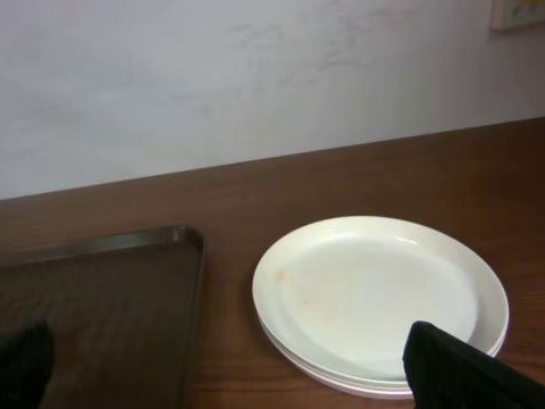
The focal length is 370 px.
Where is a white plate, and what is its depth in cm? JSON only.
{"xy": [358, 276], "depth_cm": 33.0}
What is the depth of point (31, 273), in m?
0.450
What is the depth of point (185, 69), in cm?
56.1
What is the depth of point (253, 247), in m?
0.413
